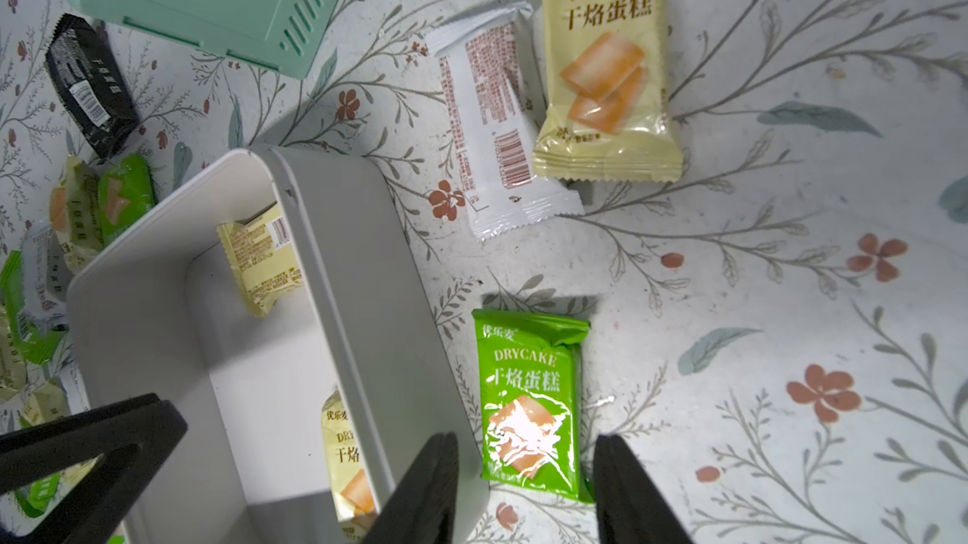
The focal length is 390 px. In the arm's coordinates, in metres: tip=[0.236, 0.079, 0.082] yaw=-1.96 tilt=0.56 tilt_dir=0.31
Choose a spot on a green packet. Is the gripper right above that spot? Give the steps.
Green packet: pixel (528, 346)
Where the gripper would land: (599, 351)
Gap right in the image ≈ -0.027 m
Gap up in the image ≈ 0.003 m
Image right, in the arm's axes = (cos(yaw), sin(yaw)) = (cos(-1.96), sin(-1.96)) = (-0.379, -0.925)
Image up, in the arm's axes = (-sin(yaw), cos(yaw)) = (0.925, -0.379)
Move = gap right × image right + gap up × image up = -0.027 × (-0.379, -0.925) + 0.003 × (0.925, -0.379) = (0.013, 0.024) m
Goal = tip + move = (0.236, 0.079) + (0.013, 0.024) = (0.249, 0.103) m
Length of the move = √(0.013² + 0.024²) = 0.027 m
Lined up (within 0.02 m)? 0.027 ≥ 0.02, so no
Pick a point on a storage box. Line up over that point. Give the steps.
Storage box: pixel (233, 519)
Where the gripper would land: (599, 351)
Gap right in the image ≈ -0.226 m
Gap up in the image ≈ -0.125 m
Image right, in the arm's axes = (cos(yaw), sin(yaw)) = (cos(-1.96), sin(-1.96)) = (-0.379, -0.925)
Image up, in the arm's axes = (-sin(yaw), cos(yaw)) = (0.925, -0.379)
Move = gap right × image right + gap up × image up = -0.226 × (-0.379, -0.925) + (-0.125) × (0.925, -0.379) = (-0.030, 0.256) m
Goal = tip + move = (0.236, 0.079) + (-0.030, 0.256) = (0.206, 0.335) m
Length of the move = √((-0.030)² + 0.256²) = 0.258 m
Lined up already (within 0.02 m)? 0.258 ≥ 0.02, so no
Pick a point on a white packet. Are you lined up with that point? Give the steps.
White packet: pixel (482, 50)
Where the gripper would land: (599, 351)
Gap right in the image ≈ -0.046 m
Gap up in the image ≈ 0.117 m
Image right, in the arm's axes = (cos(yaw), sin(yaw)) = (cos(-1.96), sin(-1.96)) = (-0.379, -0.925)
Image up, in the arm's axes = (-sin(yaw), cos(yaw)) = (0.925, -0.379)
Move = gap right × image right + gap up × image up = -0.046 × (-0.379, -0.925) + 0.117 × (0.925, -0.379) = (0.126, -0.002) m
Goal = tip + move = (0.236, 0.079) + (0.126, -0.002) = (0.362, 0.077) m
Length of the move = √(0.126² + (-0.002)²) = 0.126 m
Lined up (within 0.02 m)? 0.126 ≥ 0.02, so no
